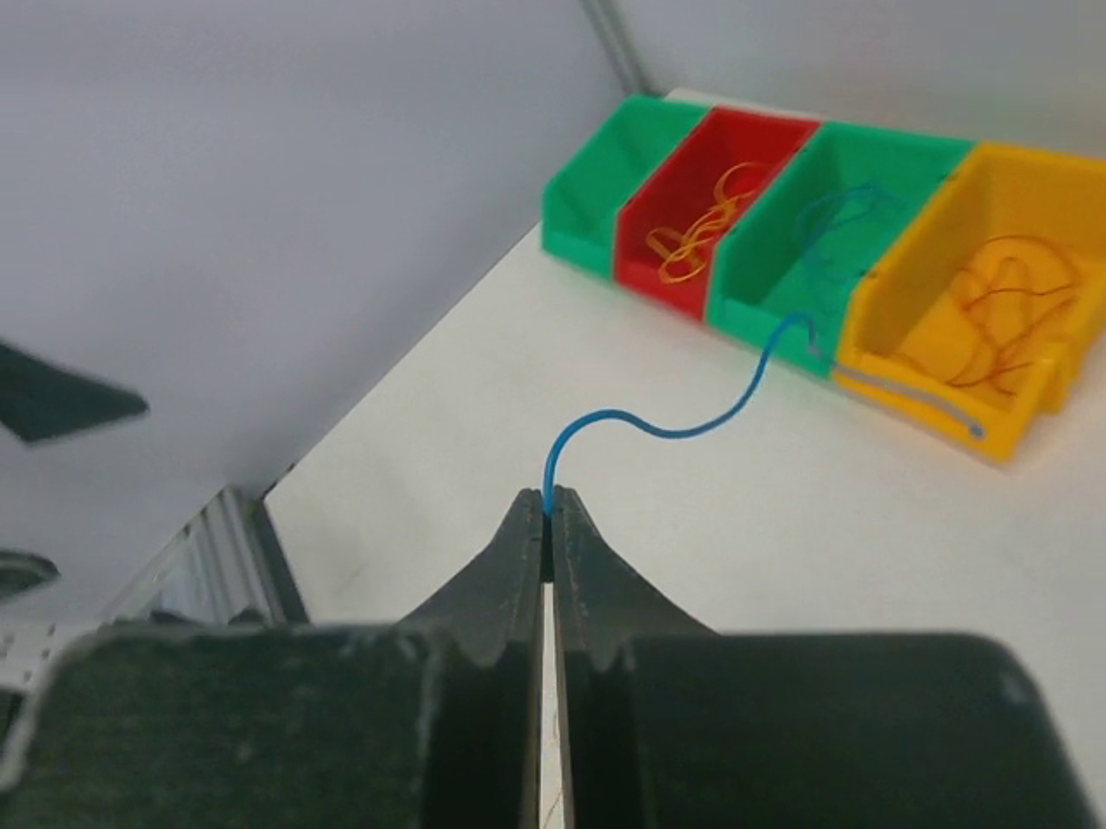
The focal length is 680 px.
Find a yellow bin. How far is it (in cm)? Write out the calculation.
Location: (973, 323)
Opposite edges: (921, 422), (1056, 154)
Size in the image = √((1056 − 921)² + (422 − 154)²) = 300 px
True size ≈ 18.6 cm
Depth = focal length × true size ÷ size in the image = 680 × 18.6 ÷ 300 = 42.2 cm
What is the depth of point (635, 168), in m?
0.726
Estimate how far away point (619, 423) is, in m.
0.582
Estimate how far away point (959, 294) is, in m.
0.474
